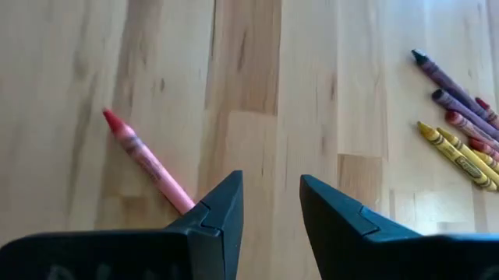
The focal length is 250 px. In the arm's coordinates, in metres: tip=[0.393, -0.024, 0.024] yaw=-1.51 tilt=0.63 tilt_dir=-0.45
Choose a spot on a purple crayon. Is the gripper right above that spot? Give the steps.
Purple crayon: pixel (429, 66)
Going straight down, the gripper lands at: (252, 184)
Error right in the image ≈ 0.146 m
Error up in the image ≈ 0.093 m
Image right, in the arm's axes = (cos(yaw), sin(yaw)) = (cos(-1.51), sin(-1.51)) = (0.061, -0.998)
Image up, in the arm's axes = (-sin(yaw), cos(yaw)) = (0.998, 0.061)
Move = error right * image right + error up * image up = 0.146 * (0.061, -0.998) + 0.093 * (0.998, 0.061) = (0.102, -0.140) m
New position = tip + move = (0.393, -0.024) + (0.102, -0.140) = (0.495, -0.164) m
Length of the move = sqrt(0.102^2 + (-0.140)^2) = 0.173 m
Lined up (within 0.02 m)? 0.173 >= 0.02, so no
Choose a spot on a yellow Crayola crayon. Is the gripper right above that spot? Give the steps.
Yellow Crayola crayon: pixel (486, 159)
Going straight down, the gripper lands at: (252, 184)
Error right in the image ≈ 0.203 m
Error up in the image ≈ 0.021 m
Image right, in the arm's axes = (cos(yaw), sin(yaw)) = (cos(-1.51), sin(-1.51)) = (0.061, -0.998)
Image up, in the arm's axes = (-sin(yaw), cos(yaw)) = (0.998, 0.061)
Move = error right * image right + error up * image up = 0.203 * (0.061, -0.998) + 0.021 * (0.998, 0.061) = (0.033, -0.201) m
New position = tip + move = (0.393, -0.024) + (0.033, -0.201) = (0.426, -0.225) m
Length of the move = sqrt(0.033^2 + (-0.201)^2) = 0.204 m
Lined up (within 0.02 m)? 0.204 >= 0.02, so no
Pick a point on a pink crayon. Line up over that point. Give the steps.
Pink crayon: pixel (137, 150)
Going straight down, the gripper lands at: (252, 184)
Error right in the image ≈ -0.059 m
Error up in the image ≈ 0.016 m
Image right, in the arm's axes = (cos(yaw), sin(yaw)) = (cos(-1.51), sin(-1.51)) = (0.061, -0.998)
Image up, in the arm's axes = (-sin(yaw), cos(yaw)) = (0.998, 0.061)
Move = error right * image right + error up * image up = -0.059 * (0.061, -0.998) + 0.016 * (0.998, 0.061) = (0.012, 0.060) m
New position = tip + move = (0.393, -0.024) + (0.012, 0.060) = (0.405, 0.036) m
Length of the move = sqrt(0.012^2 + 0.060^2) = 0.061 m
Lined up before the move (within 0.02 m)? 0.061 >= 0.02, so no
